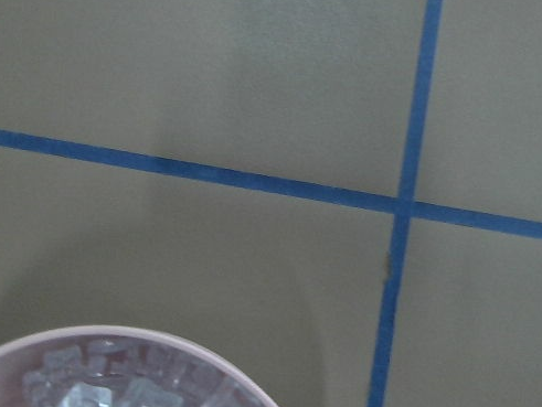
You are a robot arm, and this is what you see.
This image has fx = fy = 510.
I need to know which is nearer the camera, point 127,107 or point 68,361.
Point 68,361

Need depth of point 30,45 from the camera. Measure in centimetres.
31.3 cm

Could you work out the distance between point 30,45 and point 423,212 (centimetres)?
26.5 cm

